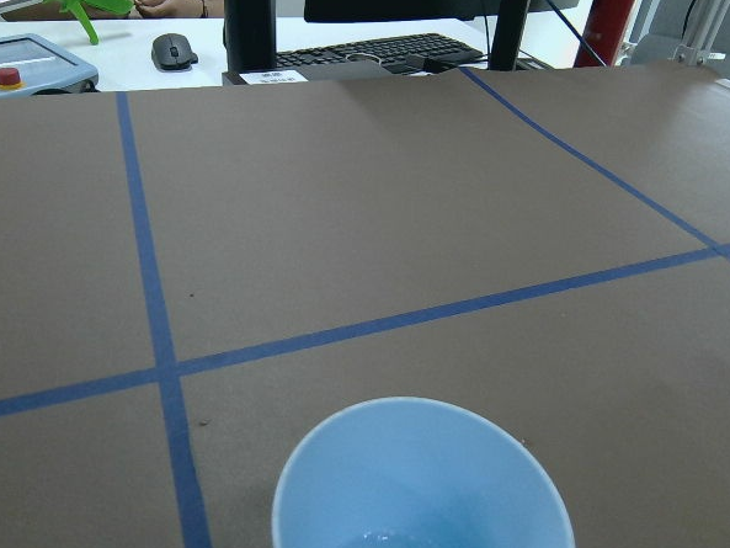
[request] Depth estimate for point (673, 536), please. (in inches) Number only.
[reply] 9.4
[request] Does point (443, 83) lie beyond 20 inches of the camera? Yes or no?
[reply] Yes
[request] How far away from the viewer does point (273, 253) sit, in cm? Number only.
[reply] 37.9
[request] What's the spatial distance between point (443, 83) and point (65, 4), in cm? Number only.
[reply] 68.2
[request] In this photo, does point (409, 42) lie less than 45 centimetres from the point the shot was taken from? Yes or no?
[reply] No
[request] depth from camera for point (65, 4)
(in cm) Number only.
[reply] 94.2
